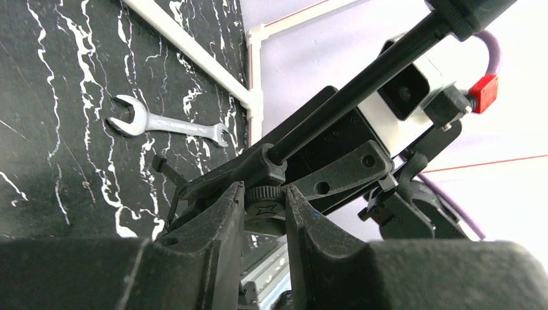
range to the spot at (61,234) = 24 centimeters
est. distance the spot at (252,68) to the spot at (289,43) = 11 centimeters
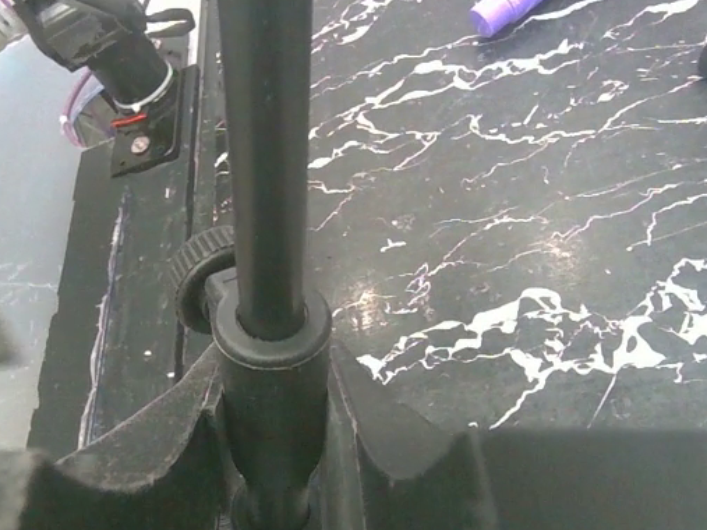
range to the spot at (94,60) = 50 centimeters
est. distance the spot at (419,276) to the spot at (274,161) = 31 centimeters
